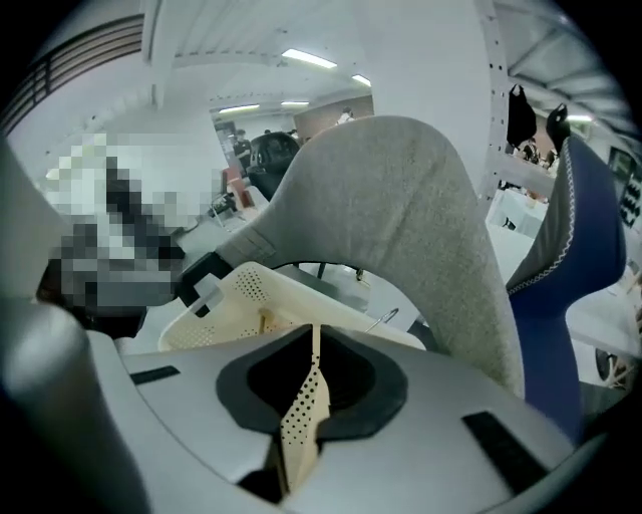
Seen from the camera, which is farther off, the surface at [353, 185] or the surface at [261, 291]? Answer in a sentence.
The surface at [261, 291] is farther.

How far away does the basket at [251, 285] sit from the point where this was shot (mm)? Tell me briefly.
About 313 mm from the camera.

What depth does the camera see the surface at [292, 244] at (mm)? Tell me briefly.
Estimated at 327 mm.

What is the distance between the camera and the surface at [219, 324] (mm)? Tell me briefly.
Depth: 271 mm.

